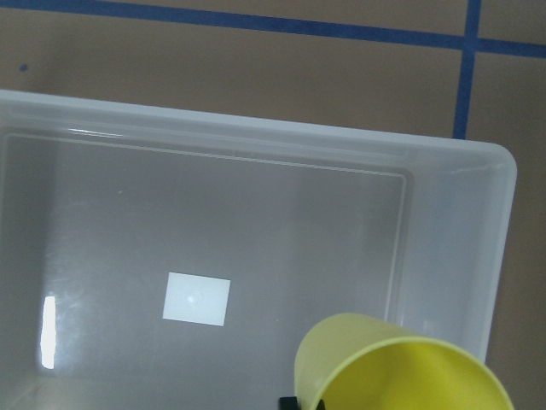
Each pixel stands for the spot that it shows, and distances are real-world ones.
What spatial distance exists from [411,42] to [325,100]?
74 mm

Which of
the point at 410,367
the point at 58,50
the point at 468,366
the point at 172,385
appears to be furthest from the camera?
the point at 172,385

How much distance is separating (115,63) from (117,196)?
0.301 ft

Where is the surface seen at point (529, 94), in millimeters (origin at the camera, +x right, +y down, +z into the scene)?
(186, -82, 288)

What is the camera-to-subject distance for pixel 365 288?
0.294m

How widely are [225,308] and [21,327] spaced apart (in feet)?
0.486

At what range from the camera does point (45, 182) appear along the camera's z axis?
0.915 feet

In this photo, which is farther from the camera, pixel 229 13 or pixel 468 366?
pixel 229 13

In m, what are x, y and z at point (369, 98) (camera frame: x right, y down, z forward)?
(0.069, -0.078, 0.284)

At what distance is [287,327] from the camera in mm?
293

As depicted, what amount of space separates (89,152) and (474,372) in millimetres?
269

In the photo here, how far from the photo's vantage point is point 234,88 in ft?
0.917

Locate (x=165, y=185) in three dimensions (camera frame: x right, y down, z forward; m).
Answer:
(-0.076, -0.015, 0.282)

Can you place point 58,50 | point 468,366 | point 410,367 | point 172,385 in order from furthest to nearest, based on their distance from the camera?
point 172,385
point 58,50
point 410,367
point 468,366

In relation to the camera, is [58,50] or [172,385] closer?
[58,50]

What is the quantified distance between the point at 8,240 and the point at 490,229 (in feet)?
1.015

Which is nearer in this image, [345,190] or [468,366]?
[468,366]

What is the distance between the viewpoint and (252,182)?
0.284m

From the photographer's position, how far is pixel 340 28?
0.279 m

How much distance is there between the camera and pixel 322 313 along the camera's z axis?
0.295 metres

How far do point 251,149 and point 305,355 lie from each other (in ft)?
0.475

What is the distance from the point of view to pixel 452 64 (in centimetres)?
28.4

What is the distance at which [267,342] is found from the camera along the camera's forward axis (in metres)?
0.294
